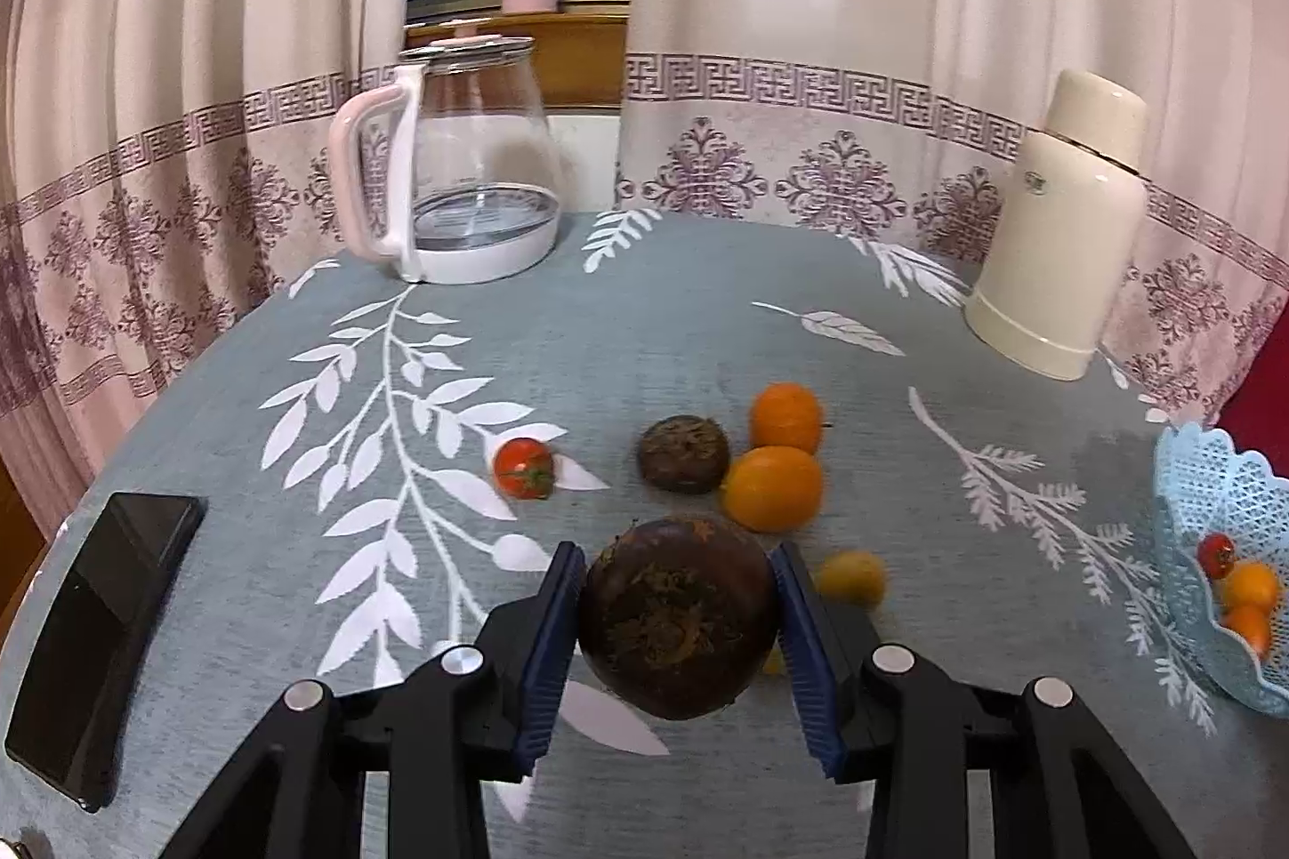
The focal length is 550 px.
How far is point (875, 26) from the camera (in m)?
0.42
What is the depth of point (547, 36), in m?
0.48
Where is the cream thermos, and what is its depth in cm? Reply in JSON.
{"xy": [1067, 230], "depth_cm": 31.0}
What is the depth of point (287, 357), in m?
0.29
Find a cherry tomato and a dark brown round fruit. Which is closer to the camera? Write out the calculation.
Cherry tomato: at (524, 468), depth ≈ 22.0 cm
Dark brown round fruit: at (680, 617), depth ≈ 9.8 cm
Compare the depths: 9.8 < 22.0
Answer: dark brown round fruit
